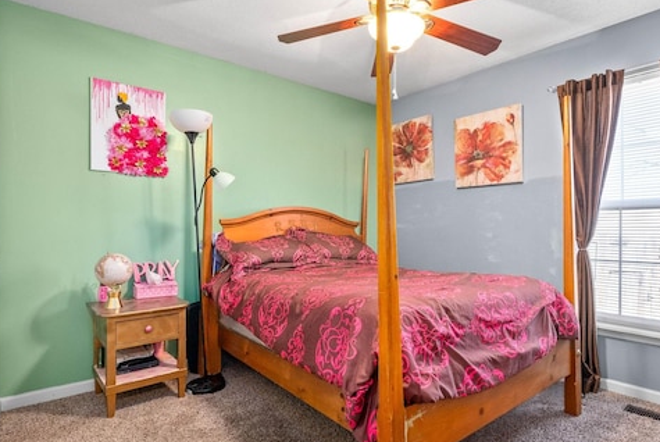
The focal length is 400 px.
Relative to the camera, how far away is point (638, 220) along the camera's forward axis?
8.26 ft

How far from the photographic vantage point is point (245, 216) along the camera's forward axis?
343 cm

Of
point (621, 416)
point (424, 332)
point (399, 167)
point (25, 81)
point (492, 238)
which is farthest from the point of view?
point (399, 167)

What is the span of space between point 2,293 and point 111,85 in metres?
1.49

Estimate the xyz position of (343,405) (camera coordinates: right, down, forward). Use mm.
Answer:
(62, 756, 1619)

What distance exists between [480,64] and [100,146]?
2980mm

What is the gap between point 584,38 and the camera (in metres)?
2.74

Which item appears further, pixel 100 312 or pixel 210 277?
pixel 210 277

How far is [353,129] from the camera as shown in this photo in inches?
166

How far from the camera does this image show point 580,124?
8.74 ft

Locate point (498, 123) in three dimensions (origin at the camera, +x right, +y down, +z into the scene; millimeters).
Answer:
(1422, -823, 3256)

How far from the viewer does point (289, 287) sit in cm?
221

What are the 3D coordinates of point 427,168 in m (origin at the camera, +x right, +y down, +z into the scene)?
(0.98, -0.52, 3.89)

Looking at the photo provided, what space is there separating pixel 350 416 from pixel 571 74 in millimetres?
2828

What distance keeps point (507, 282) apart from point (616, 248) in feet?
3.76

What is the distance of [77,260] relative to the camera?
2737 mm

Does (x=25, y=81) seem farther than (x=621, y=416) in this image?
Yes

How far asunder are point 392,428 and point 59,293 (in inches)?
93.4

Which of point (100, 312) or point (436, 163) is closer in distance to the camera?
point (100, 312)

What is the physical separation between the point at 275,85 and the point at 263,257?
5.45 feet

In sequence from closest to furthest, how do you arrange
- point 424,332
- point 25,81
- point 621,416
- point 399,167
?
1. point 424,332
2. point 621,416
3. point 25,81
4. point 399,167

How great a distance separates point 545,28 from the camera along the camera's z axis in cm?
267

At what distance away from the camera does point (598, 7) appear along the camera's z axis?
7.81 ft
